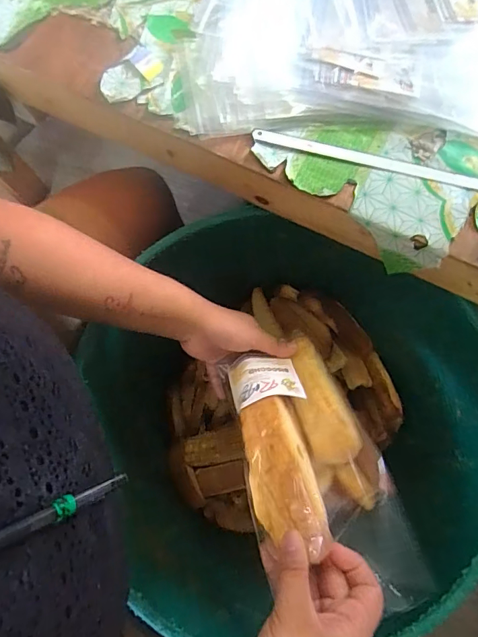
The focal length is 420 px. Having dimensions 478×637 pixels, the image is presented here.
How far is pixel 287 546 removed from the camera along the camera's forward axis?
0.26 m

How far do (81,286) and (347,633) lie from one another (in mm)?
304

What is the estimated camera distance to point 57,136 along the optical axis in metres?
1.08

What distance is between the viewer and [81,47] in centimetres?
40.7

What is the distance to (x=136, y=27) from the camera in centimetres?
40.8

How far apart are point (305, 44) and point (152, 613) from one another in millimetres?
525

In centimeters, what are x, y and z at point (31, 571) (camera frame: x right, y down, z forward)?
(-9.0, 11.1, 18.2)

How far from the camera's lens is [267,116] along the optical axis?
0.37 m

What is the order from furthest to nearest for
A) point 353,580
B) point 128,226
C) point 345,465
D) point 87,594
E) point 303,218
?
point 128,226
point 303,218
point 345,465
point 353,580
point 87,594

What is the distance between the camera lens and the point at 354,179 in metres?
0.36

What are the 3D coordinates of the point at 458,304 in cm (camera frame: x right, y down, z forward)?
(22.8, -1.4, 43.2)

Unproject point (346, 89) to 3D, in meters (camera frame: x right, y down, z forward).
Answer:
(0.094, -0.197, 0.372)

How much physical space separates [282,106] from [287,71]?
0.097 feet

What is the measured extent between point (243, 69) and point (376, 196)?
0.16m

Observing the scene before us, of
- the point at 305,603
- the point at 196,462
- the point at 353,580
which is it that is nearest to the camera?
the point at 305,603

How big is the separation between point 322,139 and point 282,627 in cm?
36.4

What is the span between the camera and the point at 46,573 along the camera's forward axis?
188 mm

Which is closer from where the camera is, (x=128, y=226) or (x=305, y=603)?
(x=305, y=603)

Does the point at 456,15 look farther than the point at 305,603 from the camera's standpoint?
Yes

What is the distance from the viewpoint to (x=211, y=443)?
653mm

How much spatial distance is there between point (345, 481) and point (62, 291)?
0.948 ft

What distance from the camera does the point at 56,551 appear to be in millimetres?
197

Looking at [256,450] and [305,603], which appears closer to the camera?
[305,603]
